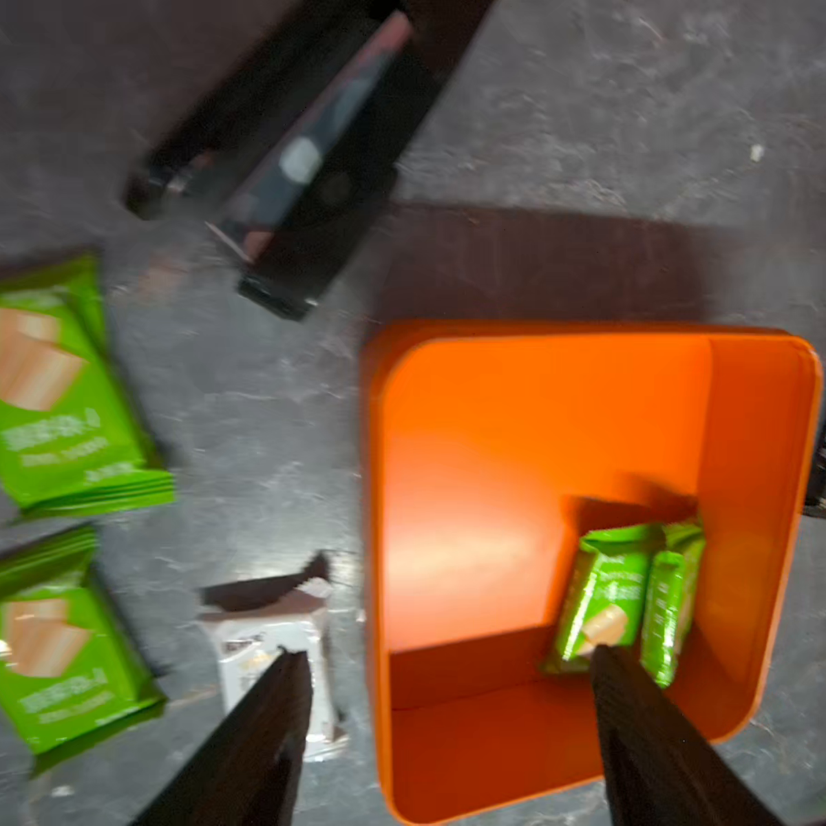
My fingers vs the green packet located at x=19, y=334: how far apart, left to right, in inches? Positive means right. -5.6
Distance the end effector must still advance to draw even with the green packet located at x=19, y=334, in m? 0.083
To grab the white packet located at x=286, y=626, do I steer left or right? left
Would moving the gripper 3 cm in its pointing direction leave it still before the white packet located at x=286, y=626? Yes
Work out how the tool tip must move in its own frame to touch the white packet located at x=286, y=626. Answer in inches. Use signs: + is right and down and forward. (-2.8, 3.1, 2.9)
